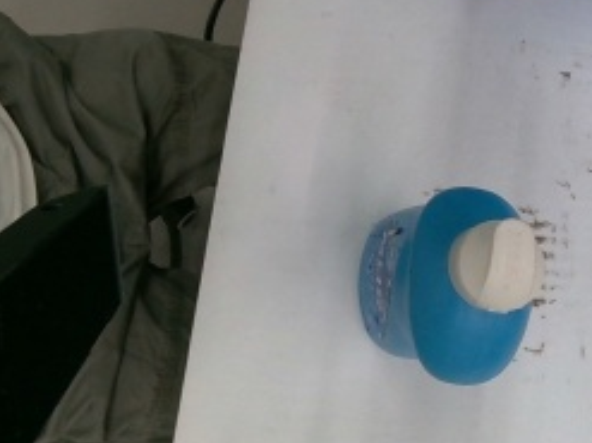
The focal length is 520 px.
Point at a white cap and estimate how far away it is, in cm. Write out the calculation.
Position in the image: (497, 262)
Endpoints: (482, 224), (511, 310)
Apparent size = √((511 - 482)² + (310 - 224)²) = 91 px
True size ≈ 3.3 cm
Depth = focal length · true size / apparent size = 520 · 3.3 / 91 = 18.9 cm
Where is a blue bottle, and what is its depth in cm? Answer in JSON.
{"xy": [451, 276], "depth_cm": 20.0}
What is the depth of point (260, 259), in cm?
37.1
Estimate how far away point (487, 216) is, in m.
0.212
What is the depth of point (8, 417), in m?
0.063
